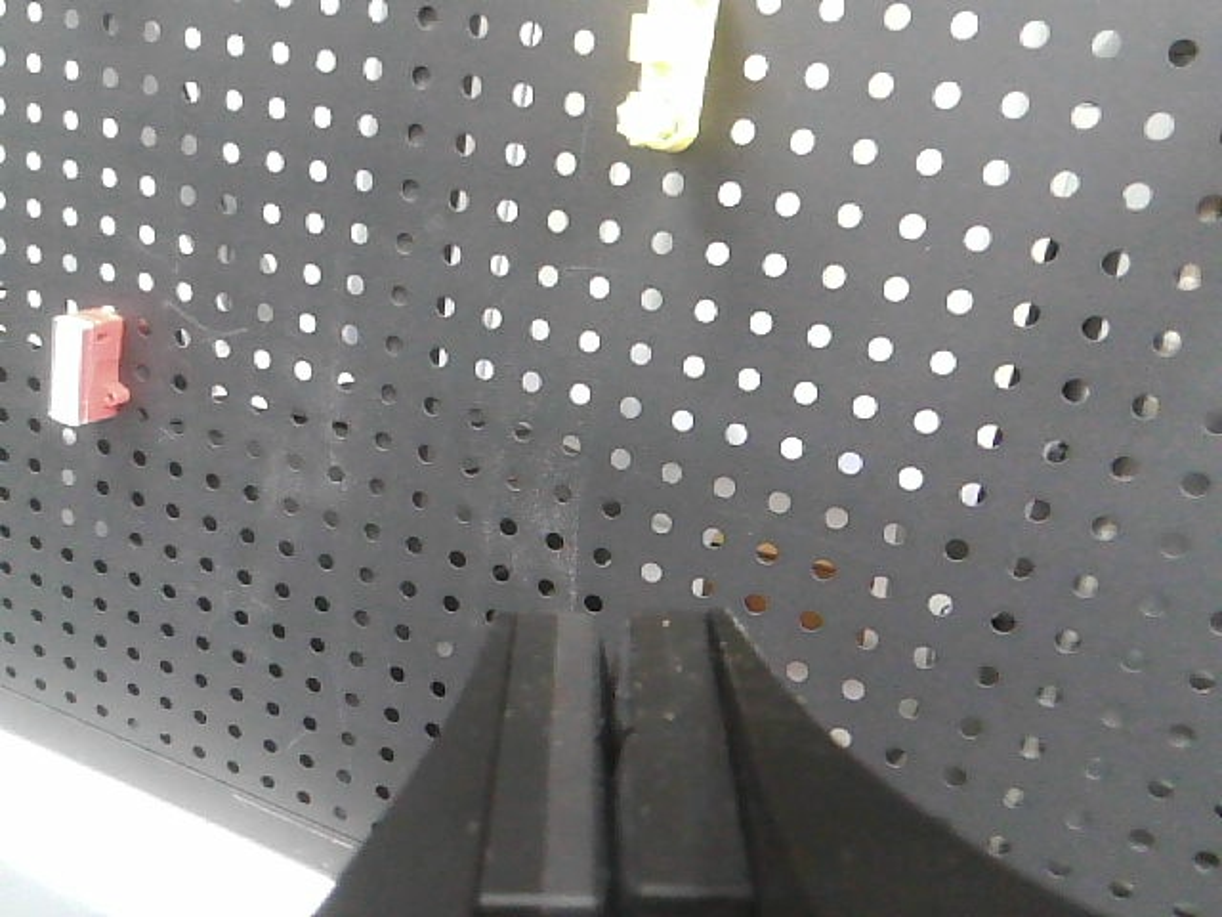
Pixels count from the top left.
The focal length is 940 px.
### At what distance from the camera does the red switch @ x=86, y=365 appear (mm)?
323 mm

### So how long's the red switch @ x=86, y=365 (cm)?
3.9 cm

